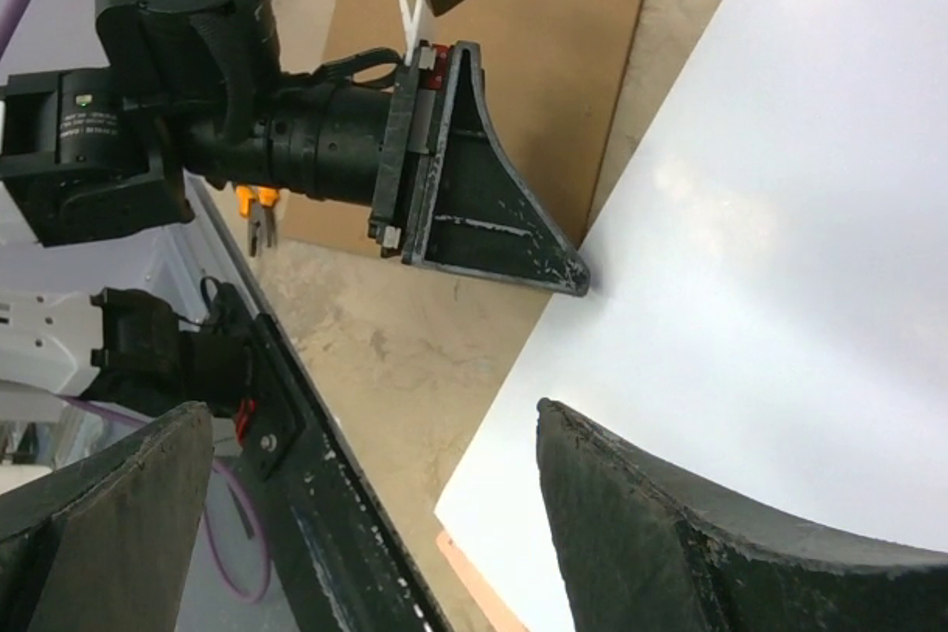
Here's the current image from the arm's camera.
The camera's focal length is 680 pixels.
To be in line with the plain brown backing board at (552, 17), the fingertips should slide 10.4 cm right.
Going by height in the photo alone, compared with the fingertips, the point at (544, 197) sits higher.
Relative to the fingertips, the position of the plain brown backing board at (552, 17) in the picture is higher.
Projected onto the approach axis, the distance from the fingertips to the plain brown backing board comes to 30.6 cm.
